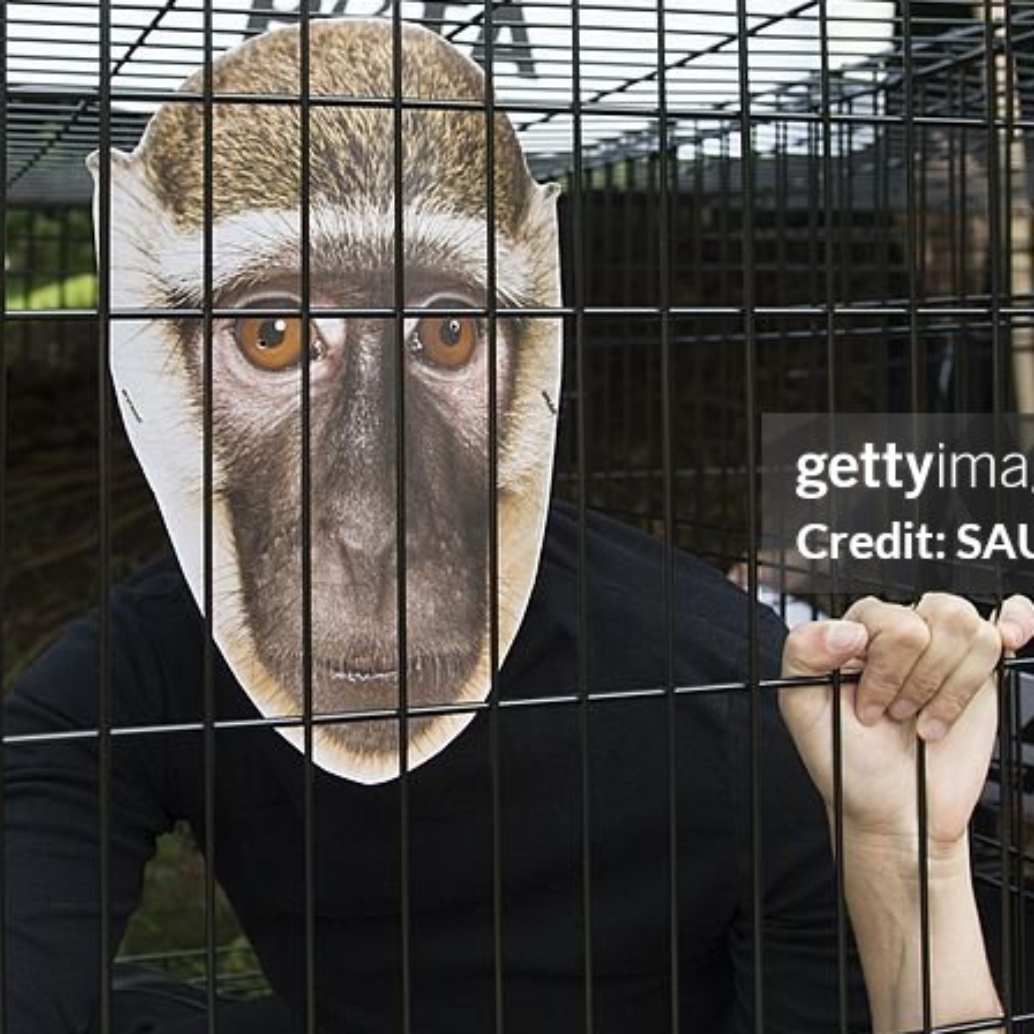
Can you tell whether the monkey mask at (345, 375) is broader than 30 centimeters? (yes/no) no
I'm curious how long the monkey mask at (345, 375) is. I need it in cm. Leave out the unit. 27.5
